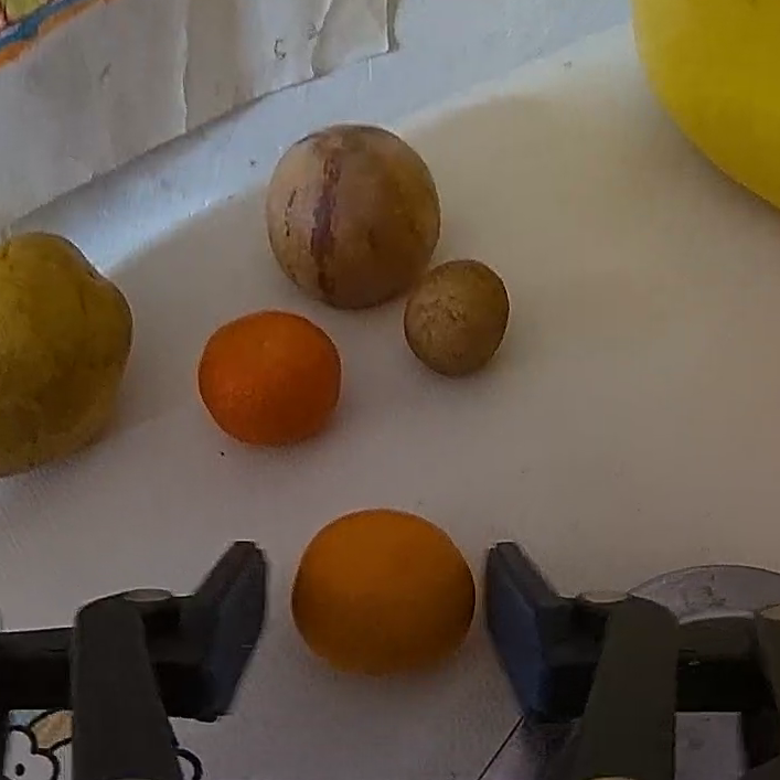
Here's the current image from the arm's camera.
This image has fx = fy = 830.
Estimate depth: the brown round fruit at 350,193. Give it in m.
0.211
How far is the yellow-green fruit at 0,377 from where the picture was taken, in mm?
172
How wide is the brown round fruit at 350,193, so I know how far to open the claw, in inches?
1.8
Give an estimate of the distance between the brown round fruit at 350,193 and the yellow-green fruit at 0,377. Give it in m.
0.099
